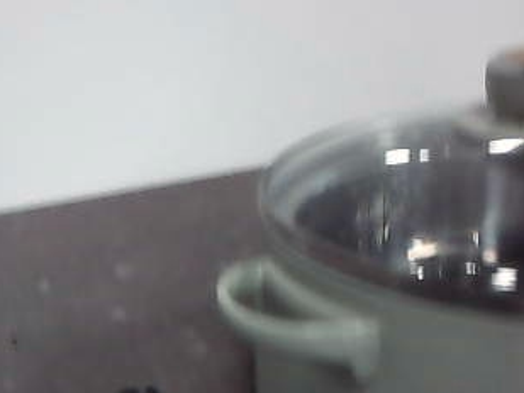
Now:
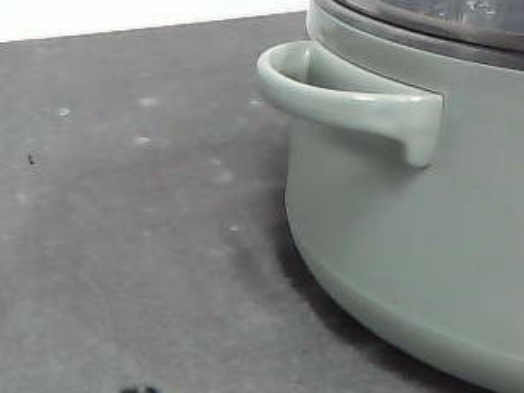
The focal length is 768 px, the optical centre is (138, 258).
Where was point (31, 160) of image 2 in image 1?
[15, 342]
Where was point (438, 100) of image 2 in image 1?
[375, 327]
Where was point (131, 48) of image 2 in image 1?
[104, 215]
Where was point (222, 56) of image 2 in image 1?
[190, 220]
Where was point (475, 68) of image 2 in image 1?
[402, 301]
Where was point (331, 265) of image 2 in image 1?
out of view
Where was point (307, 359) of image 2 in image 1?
out of view
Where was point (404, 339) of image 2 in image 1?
out of view
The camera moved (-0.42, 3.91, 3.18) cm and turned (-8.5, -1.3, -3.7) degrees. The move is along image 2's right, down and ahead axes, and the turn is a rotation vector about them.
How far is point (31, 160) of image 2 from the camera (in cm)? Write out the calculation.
Same point in image 1: (15, 342)
Lens distortion: small
Without the rotation = (15, 342) rotated by (8.5, 1.3, 3.7) degrees = (32, 220)
Parallax in y = 220 - 160 = 60 px
Pixels from centre = 220 - 258 = -38 px
Depth = (focal length × move down - pixels from centre × move ahead) / parallax = (768 × 3.91 - (-38) × 3.18) / 60 = (3002.88 - (-120.84)) / 60 = 3123.72 / 60 = 52.1 cm
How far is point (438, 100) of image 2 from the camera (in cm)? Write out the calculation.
Same point in image 1: (375, 327)
Lens distortion: small
Without the rotation = (375, 327) rotated by (8.5, 1.3, 3.7) degrees = (392, 229)
Parallax in y = 229 - 100 = 129 px
Pixels from centre = 229 - 258 = -29 px
Depth = (focal length × move down - pixels from centre × move ahead) / parallax = (768 × 3.91 - (-29) × 3.18) / 129 = (3002.88 - (-92.22)) / 129 = 3095.1 / 129 = 24.0 cm
